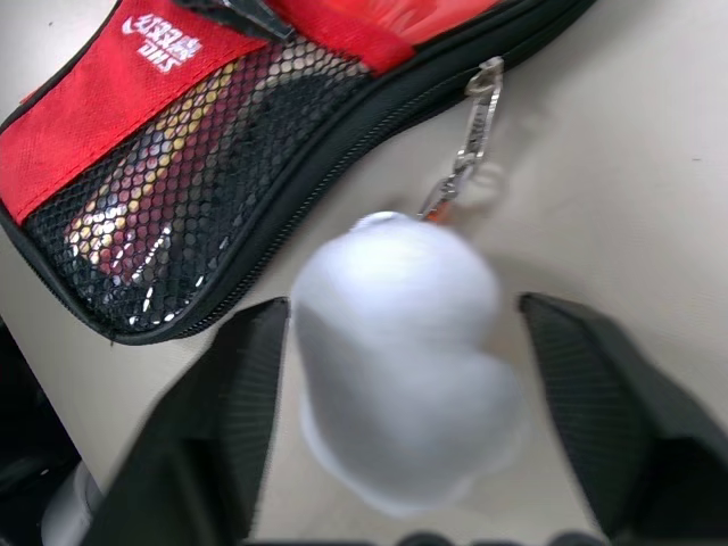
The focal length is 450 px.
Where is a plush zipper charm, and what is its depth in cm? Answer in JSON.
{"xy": [413, 412], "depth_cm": 8.8}
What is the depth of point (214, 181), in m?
0.129
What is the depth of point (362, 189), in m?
0.146
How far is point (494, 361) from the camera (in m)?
0.095
